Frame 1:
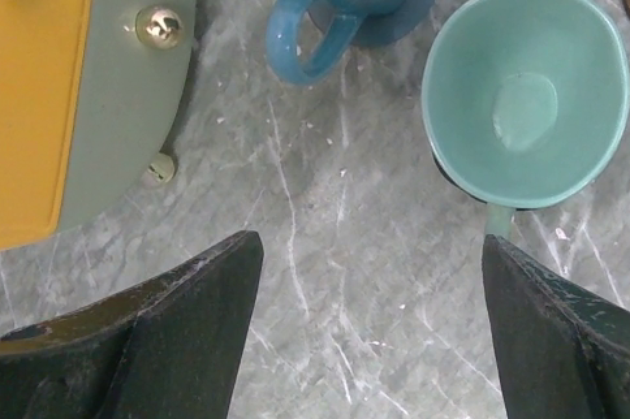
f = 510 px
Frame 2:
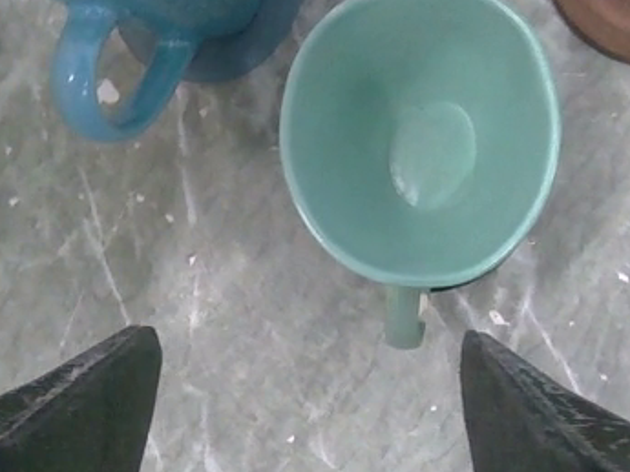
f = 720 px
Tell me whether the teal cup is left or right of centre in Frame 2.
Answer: right
